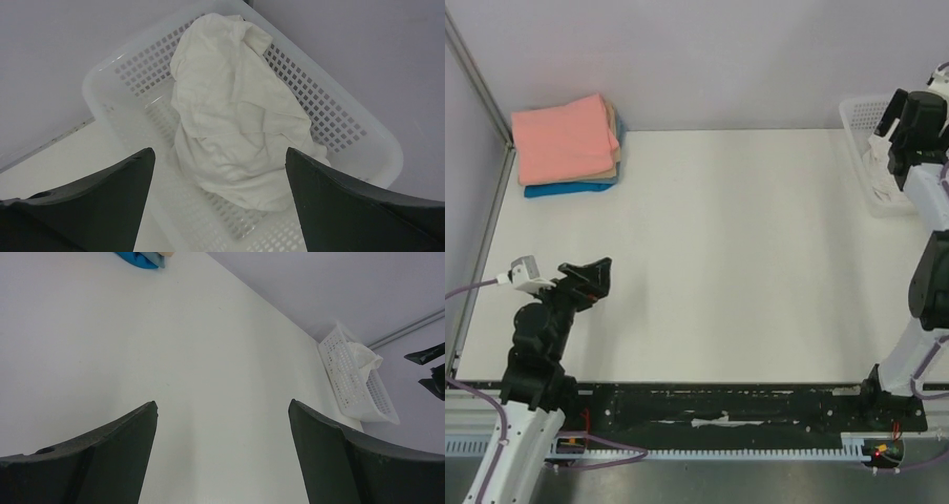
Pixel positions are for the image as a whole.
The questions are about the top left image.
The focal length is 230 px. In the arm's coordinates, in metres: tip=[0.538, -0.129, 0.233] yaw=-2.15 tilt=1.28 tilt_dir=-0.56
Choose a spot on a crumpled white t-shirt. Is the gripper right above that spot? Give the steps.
Crumpled white t-shirt: pixel (236, 110)
Where the gripper would land: (228, 189)
Error right in the picture ≈ 0.014 m
Error up in the picture ≈ 0.116 m
Picture right, in the arm's axes = (cos(yaw), sin(yaw)) = (cos(-2.15), sin(-2.15)) = (-0.547, -0.837)
Picture up, in the arm's axes = (-sin(yaw), cos(yaw)) = (0.837, -0.547)
Move = error right · picture right + error up · picture up = 0.014 · (-0.547, -0.837) + 0.116 · (0.837, -0.547) = (0.089, -0.075) m
Goal = tip + move = (0.538, -0.129) + (0.089, -0.075) = (0.627, -0.204) m
Distance to move = √(0.089² + (-0.075)²) = 0.116 m
Lined up (within 0.02 m)? 0.116 ≥ 0.02, so no
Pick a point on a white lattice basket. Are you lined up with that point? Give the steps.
White lattice basket: pixel (336, 121)
Where the gripper would land: (228, 189)
Error right in the picture ≈ 0.145 m
Error up in the picture ≈ 0.080 m
Picture right, in the arm's axes = (cos(yaw), sin(yaw)) = (cos(-2.15), sin(-2.15)) = (-0.547, -0.837)
Picture up, in the arm's axes = (-sin(yaw), cos(yaw)) = (0.837, -0.547)
Move = error right · picture right + error up · picture up = 0.145 · (-0.547, -0.837) + 0.080 · (0.837, -0.547) = (-0.012, -0.165) m
Goal = tip + move = (0.538, -0.129) + (-0.012, -0.165) = (0.526, -0.294) m
Distance to move = √((-0.012)² + (-0.165)²) = 0.165 m
Lined up (within 0.02 m)? 0.165 ≥ 0.02, so no
